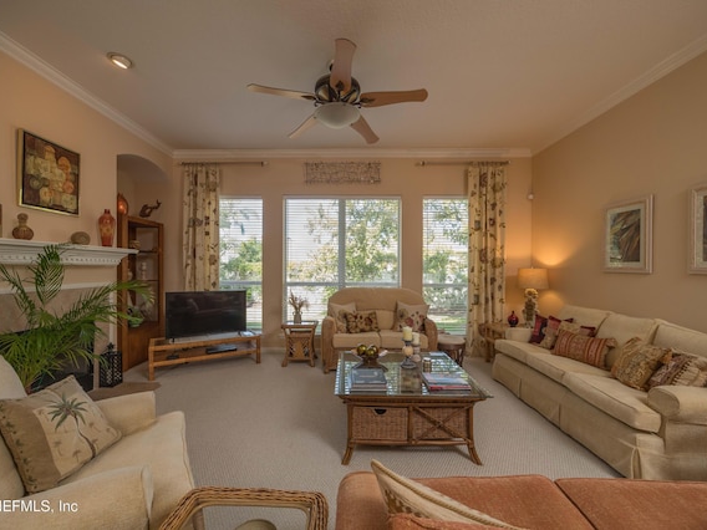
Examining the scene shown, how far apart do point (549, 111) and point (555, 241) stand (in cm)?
170

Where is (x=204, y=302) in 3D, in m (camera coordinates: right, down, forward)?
(-2.04, 0.51, 3.95)

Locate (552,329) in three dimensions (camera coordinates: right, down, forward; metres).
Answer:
(2.13, 0.69, 3.30)

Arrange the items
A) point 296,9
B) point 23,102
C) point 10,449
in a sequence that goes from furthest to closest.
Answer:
point 23,102
point 296,9
point 10,449

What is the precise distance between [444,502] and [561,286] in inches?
165

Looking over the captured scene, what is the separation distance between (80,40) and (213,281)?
298 cm

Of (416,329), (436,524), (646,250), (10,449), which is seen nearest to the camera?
(436,524)

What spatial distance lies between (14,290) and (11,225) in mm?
527

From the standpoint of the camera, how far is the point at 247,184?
4602 millimetres

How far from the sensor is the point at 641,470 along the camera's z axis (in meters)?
1.90

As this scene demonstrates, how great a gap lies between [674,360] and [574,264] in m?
1.93

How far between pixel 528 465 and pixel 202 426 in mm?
2519

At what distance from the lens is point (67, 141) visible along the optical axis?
277 centimetres

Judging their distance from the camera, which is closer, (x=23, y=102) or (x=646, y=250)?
(x=23, y=102)

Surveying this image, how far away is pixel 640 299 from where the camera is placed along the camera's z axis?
3050 mm

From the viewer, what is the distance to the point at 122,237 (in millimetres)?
3561

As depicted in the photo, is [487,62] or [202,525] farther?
[487,62]

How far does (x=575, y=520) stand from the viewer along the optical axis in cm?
110

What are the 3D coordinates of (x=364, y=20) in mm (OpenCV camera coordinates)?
(66, -1721, 2090)

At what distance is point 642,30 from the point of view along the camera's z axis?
2.32 meters

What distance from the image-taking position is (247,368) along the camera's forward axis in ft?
12.6

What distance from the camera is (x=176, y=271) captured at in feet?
15.0

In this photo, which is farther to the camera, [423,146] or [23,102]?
[423,146]
